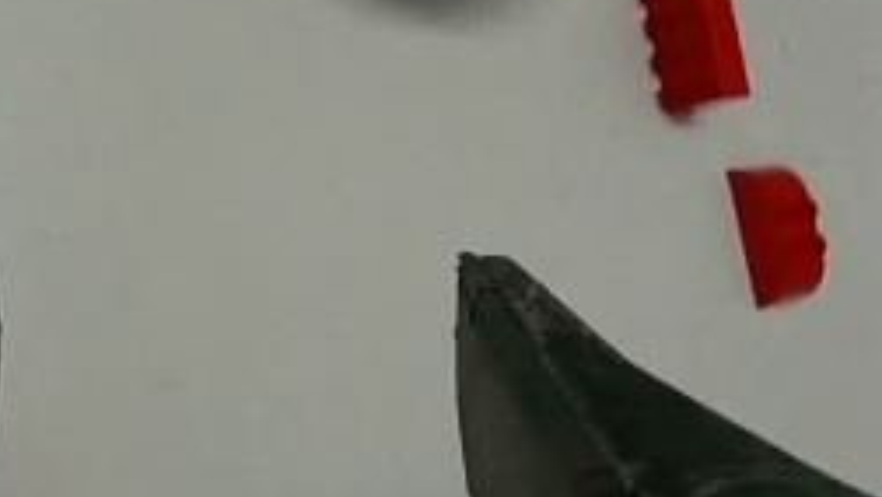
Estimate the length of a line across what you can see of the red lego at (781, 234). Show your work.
Physical span ≈ 5.8 cm
Opposite edges: (766, 169), (796, 298)
Span in pixels = sqrt((796 - 766)^2 + (298 - 169)^2) = 132 px
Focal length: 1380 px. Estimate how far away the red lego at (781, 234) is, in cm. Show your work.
Distance = focal length * physical span / span in pixels = 1380 * 5.8 / 132 = 60.6 cm
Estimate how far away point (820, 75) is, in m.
0.678
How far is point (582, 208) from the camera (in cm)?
55.3
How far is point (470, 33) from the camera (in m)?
0.538
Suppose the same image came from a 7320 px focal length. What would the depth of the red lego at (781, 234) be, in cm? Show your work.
Distance = focal length * physical span / span in pixels = 7320 * 5.8 / 132 = 321.6 cm
